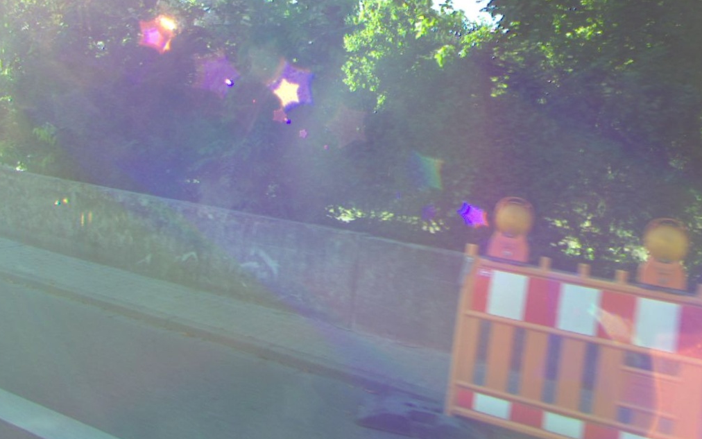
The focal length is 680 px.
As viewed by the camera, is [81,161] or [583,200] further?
[81,161]

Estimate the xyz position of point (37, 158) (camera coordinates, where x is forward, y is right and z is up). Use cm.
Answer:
(915, -421, 79)

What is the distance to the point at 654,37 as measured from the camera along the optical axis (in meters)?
6.79

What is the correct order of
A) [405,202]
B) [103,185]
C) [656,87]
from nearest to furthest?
1. [656,87]
2. [405,202]
3. [103,185]

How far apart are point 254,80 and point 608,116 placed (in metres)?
4.07

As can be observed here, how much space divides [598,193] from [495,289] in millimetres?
2844

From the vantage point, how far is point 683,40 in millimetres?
6755

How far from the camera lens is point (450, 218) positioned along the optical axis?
7300mm

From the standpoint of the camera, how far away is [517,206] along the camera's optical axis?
21.8ft

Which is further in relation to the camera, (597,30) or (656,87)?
(597,30)

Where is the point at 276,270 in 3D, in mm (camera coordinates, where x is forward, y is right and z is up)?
(6265, -679, -440)

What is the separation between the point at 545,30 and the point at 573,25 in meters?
0.28

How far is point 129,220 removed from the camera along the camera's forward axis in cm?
710

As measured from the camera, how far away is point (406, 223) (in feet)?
24.0

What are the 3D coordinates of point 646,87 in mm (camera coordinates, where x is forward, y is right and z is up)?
(6324, 2758, 1192)

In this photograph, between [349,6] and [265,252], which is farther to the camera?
[349,6]

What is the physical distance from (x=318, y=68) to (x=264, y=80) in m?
1.41

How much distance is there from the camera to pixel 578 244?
22.0ft

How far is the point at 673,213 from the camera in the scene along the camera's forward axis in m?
6.76

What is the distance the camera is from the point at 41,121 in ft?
29.0

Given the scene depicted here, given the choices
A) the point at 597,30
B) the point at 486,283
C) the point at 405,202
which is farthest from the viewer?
the point at 597,30

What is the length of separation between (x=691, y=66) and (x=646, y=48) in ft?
1.92

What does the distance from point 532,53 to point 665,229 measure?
2.09 m
